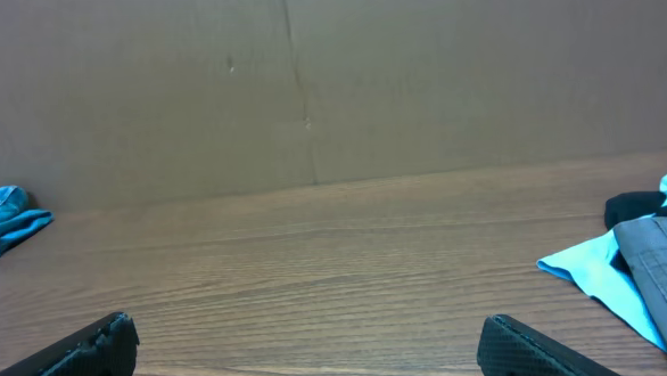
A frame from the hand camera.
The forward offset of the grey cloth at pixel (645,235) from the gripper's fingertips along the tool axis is 209 millimetres.
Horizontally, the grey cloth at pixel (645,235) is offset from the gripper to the right.
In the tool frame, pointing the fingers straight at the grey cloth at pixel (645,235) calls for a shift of 296 millimetres to the right and 92 millimetres down.
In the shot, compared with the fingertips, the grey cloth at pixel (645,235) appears higher.
